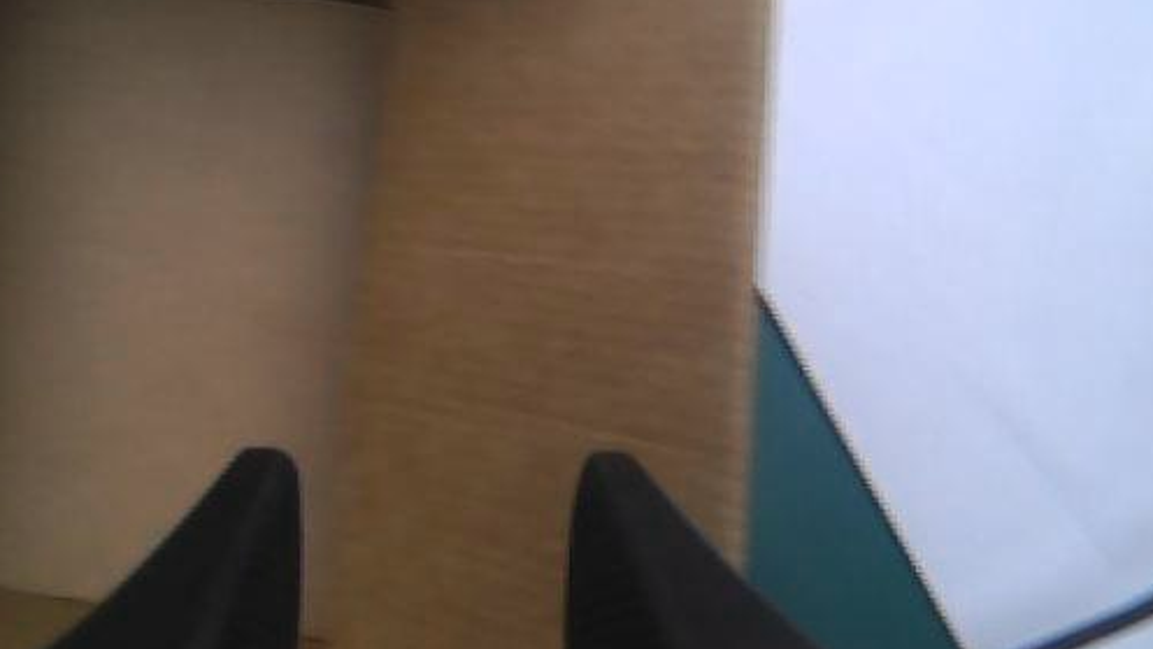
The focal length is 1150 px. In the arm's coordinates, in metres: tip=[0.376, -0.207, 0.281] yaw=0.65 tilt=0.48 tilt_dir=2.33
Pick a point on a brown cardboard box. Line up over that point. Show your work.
Brown cardboard box: at (159, 168)
Where the gripper would land: (463, 431)
Gap right in the image ≈ -0.078 m
Gap up in the image ≈ 0.067 m
Image right, in the arm's axes = (cos(yaw), sin(yaw)) = (cos(0.65), sin(0.65)) = (0.796, 0.605)
Image up, in the arm's axes = (-sin(yaw), cos(yaw)) = (-0.605, 0.796)
Move = gap right · image right + gap up · image up = -0.078 · (0.796, 0.605) + 0.067 · (-0.605, 0.796) = (-0.103, 0.006) m
New position = tip + move = (0.376, -0.207) + (-0.103, 0.006) = (0.273, -0.201) m
Distance to move = √((-0.103)² + 0.006²) = 0.103 m
Lined up to begin with (within 0.02 m)? 0.103 ≥ 0.02, so no
